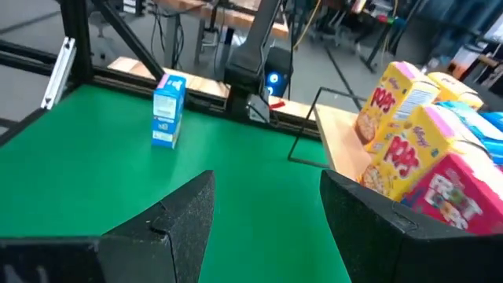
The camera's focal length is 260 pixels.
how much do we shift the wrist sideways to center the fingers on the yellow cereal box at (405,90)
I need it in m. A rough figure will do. 0.20 meters to the right
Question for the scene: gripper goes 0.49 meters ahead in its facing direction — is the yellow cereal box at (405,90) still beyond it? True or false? false
